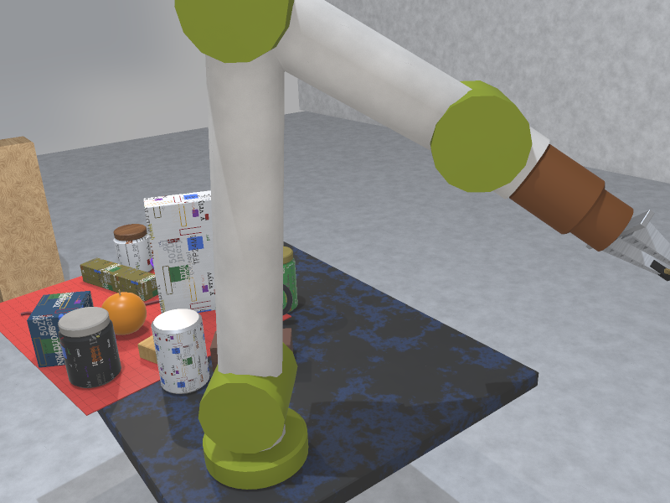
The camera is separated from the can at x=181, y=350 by 91cm.
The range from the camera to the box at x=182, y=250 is 112cm.
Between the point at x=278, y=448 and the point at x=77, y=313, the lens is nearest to the point at x=278, y=448.
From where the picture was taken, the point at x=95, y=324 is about 93cm away.
